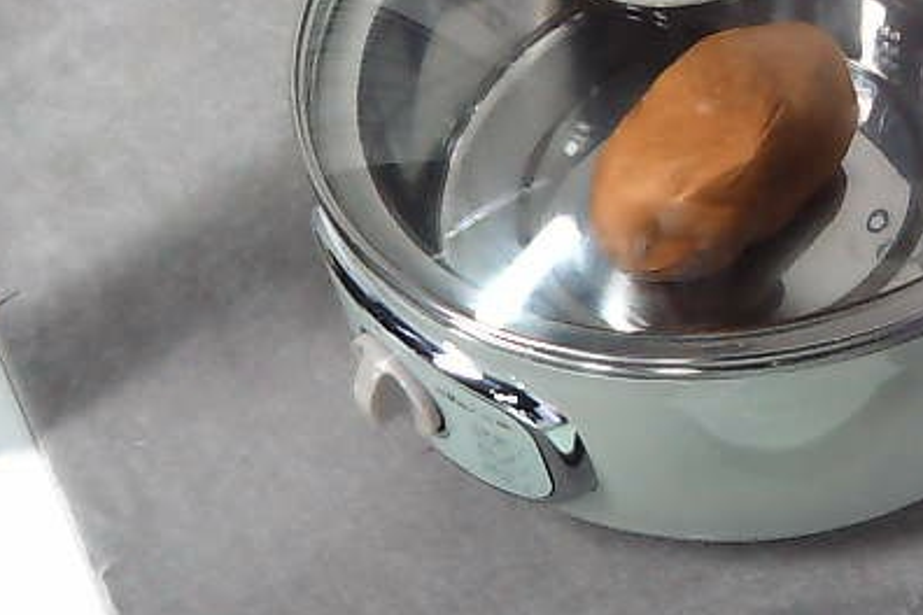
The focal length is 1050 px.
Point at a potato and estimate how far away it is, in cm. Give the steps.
Position in the image: (737, 133)
Edges: (654, 82), (791, 218)
Size in pixels = √((791 − 654)² + (218 − 82)²) = 193 px
Actual size ≈ 6.0 cm
Distance = focal length × actual size / size in pixels = 1050 × 6.0 / 193 = 32.6 cm
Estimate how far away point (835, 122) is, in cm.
32.0
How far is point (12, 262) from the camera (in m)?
0.532
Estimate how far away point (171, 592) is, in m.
0.424
